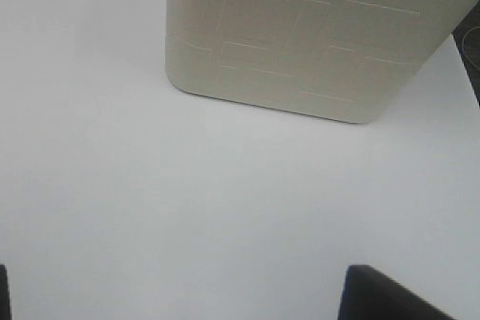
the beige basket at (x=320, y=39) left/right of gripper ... Right
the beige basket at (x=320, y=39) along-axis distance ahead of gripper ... 27 cm
